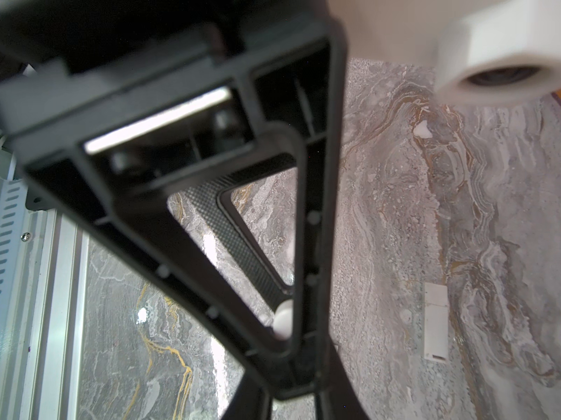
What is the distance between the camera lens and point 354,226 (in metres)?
0.229

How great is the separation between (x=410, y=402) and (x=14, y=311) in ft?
1.314

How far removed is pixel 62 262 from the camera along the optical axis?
0.280 metres

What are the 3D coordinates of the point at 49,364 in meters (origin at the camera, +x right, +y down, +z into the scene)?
(-0.228, 0.143, 0.247)

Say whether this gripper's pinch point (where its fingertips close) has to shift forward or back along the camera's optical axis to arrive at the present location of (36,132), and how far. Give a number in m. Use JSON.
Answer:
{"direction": "back", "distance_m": 0.051}

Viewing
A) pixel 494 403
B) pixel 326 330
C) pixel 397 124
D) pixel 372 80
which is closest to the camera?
pixel 326 330

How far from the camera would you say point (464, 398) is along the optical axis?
177 millimetres

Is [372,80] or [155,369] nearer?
[155,369]

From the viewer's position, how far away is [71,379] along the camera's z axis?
239 millimetres

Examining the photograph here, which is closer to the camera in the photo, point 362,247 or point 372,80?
point 362,247

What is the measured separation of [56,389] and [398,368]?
0.316 meters

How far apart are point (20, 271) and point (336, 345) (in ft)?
1.171

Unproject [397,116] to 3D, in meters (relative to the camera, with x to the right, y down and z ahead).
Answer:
(0.131, -0.097, 0.255)

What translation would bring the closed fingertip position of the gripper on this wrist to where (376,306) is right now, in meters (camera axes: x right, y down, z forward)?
(0.080, 0.030, 0.110)

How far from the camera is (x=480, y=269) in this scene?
19.9cm

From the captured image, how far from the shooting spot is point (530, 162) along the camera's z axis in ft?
0.707

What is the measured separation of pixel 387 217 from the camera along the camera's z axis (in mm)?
226

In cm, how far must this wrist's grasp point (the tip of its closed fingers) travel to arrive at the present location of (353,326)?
13.2

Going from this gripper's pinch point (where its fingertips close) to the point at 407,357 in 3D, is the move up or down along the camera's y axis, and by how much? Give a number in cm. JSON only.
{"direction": "down", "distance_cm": 6.4}

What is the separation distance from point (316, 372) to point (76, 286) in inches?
12.06

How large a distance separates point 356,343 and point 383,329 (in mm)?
25

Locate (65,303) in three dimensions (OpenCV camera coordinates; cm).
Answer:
(-22.9, 9.3, 26.4)

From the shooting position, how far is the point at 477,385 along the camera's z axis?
0.177 metres

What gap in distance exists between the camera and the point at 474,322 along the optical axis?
18.9 cm

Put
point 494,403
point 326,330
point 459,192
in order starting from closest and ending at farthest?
point 326,330 < point 494,403 < point 459,192

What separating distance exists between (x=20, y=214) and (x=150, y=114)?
0.399 metres
